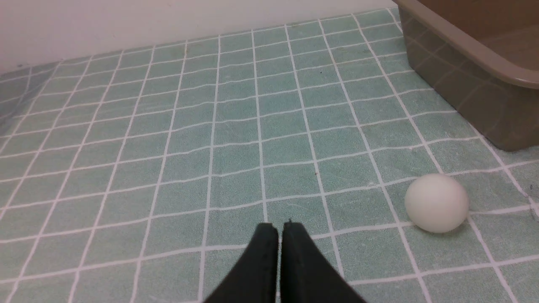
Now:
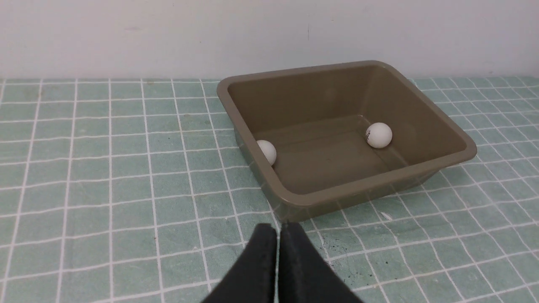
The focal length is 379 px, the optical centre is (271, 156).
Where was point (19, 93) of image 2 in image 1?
[167, 54]
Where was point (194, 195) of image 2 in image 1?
[361, 125]
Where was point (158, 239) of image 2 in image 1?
[319, 174]
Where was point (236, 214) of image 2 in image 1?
[426, 143]
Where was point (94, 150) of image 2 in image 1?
[239, 92]
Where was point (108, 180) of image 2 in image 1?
[256, 118]
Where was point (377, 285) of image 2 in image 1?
out of view
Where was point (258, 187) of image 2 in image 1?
[452, 111]
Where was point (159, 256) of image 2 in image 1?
[323, 193]
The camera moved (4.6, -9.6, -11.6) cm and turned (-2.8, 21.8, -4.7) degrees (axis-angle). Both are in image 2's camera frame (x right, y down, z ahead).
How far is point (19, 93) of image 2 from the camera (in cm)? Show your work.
In image 1: (167, 54)
Lens distortion: small
With the camera's turn undone = (167, 54) rotated by (2.8, -21.8, 4.7) degrees = (-7, -7)
Shift in y = -7 − 93 = -100 px
Pixels from centre = -7 − 156 = -163 px
Depth = (focal length × move down − pixels from centre × move ahead) / shift = (379 × (-9.6) − (-163) × (-11.6)) / (-100) = (-3638.4 − 1890.8) / (-100) = -5529.2 / (-100) = 55.3 cm
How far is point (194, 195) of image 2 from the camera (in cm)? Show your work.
In image 1: (361, 125)
Lens distortion: small
With the camera's turn undone = (361, 125) rotated by (2.8, -21.8, 4.7) degrees = (218, 108)
Shift in y = 108 − 195 = -87 px
Pixels from centre = 108 − 156 = -48 px
Depth = (focal length × move down − pixels from centre × move ahead) / shift = (379 × (-9.6) − (-48) × (-11.6)) / (-87) = (-3638.4 − 556.8) / (-87) = -4195.2 / (-87) = 48.2 cm
